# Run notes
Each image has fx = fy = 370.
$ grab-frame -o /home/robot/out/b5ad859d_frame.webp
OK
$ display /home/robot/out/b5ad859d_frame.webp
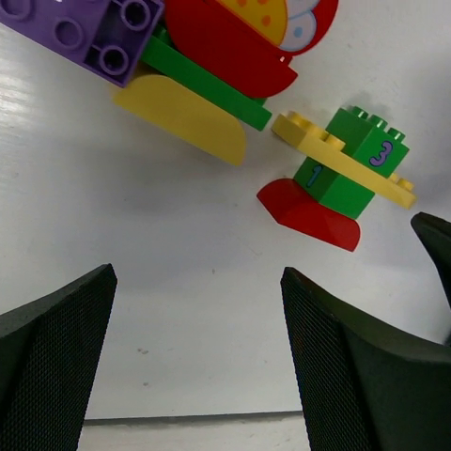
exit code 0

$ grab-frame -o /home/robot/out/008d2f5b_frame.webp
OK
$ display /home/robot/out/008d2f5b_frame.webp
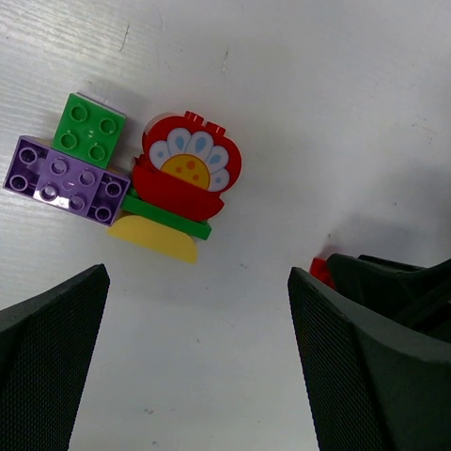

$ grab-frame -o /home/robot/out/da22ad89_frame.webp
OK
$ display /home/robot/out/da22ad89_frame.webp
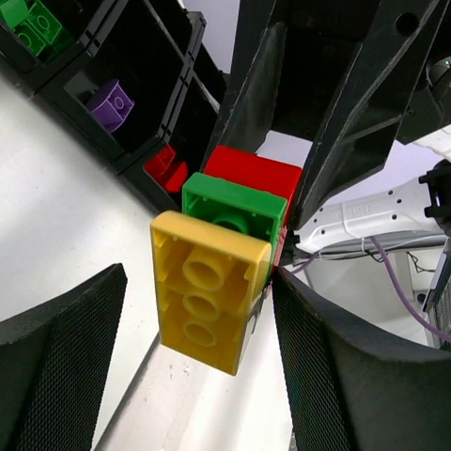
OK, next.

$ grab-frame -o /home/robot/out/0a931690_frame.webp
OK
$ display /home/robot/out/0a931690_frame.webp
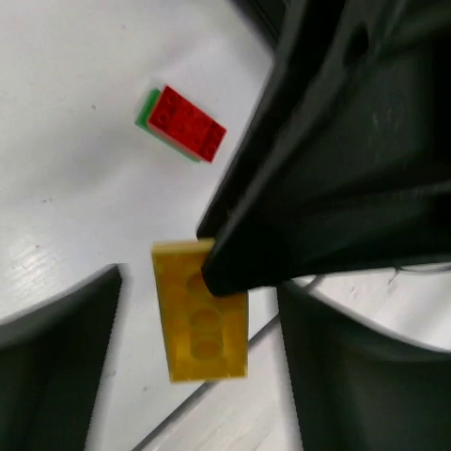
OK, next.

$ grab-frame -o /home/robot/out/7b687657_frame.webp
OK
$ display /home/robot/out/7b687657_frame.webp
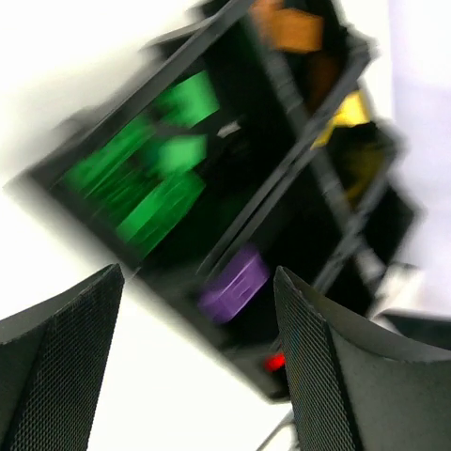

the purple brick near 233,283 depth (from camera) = 327mm
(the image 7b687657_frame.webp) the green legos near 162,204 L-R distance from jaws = left by 32mm
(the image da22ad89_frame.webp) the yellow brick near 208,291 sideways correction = right by 5mm
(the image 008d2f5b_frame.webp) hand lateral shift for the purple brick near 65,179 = left by 78mm
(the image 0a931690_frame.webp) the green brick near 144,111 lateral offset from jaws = left by 50mm
